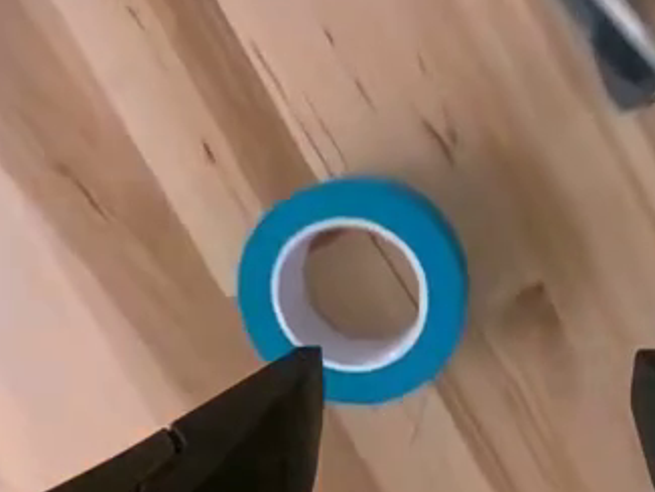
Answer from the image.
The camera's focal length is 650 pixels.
camera to the blue tape at (351, 289) distance pls
A rough figure will do.
=> 202 mm
Does pixel (41, 303) fall at a range of less than 500 mm from the camera? Return a boolean.
=> true
